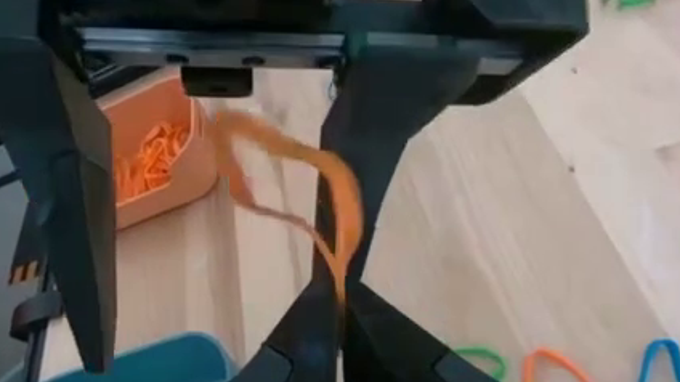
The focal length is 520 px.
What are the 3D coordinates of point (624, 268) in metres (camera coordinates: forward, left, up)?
(0.296, -0.155, -0.043)

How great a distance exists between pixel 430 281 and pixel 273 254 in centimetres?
11.8

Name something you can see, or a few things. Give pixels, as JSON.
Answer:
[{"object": "orange rubber band", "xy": [297, 183]}]

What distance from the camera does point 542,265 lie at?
1.022 feet

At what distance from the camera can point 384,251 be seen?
351 mm

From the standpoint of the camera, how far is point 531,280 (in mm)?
309

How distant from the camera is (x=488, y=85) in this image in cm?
16.2

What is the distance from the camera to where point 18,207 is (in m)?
1.971

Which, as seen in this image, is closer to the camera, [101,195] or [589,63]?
[101,195]

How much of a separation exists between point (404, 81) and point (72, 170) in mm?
78

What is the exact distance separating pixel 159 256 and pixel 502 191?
269 mm

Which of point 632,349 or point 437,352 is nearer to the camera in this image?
point 437,352

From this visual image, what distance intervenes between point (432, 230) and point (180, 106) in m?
0.257

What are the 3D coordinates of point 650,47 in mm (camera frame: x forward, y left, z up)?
(372, -209, 97)

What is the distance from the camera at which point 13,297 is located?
5.516ft

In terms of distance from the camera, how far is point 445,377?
0.066m

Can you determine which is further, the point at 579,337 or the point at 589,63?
the point at 589,63

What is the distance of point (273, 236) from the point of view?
38.9 centimetres
